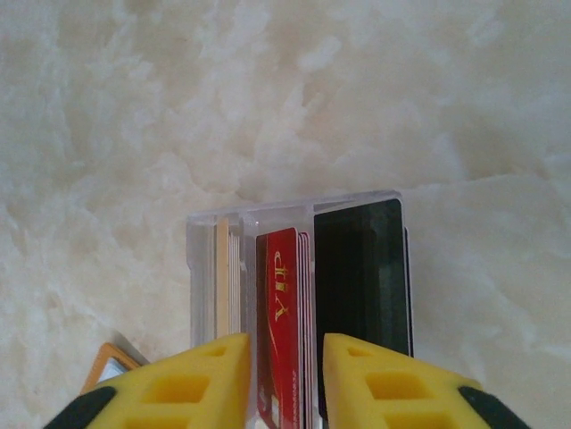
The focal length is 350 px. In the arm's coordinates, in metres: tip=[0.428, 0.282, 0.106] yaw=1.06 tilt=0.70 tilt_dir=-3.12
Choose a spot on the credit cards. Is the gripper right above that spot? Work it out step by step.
Credit cards: at (282, 299)
Spot straight below the gripper: (323, 331)
Error right in the picture ≈ -0.020 m
Error up in the picture ≈ 0.009 m
Picture right, in the arm's axes = (cos(yaw), sin(yaw)) = (cos(1.06), sin(1.06)) = (0.489, 0.872)
Picture up, in the arm's axes = (-sin(yaw), cos(yaw)) = (-0.872, 0.489)
Move = error right × picture right + error up × picture up = -0.020 × (0.489, 0.872) + 0.009 × (-0.872, 0.489) = (-0.018, -0.013) m
Goal = tip + move = (0.428, 0.282) + (-0.018, -0.013) = (0.410, 0.269) m
Distance to move = √((-0.018)² + (-0.013)²) = 0.022 m
Lined up (within 0.02 m)? 0.022 ≥ 0.02, so no
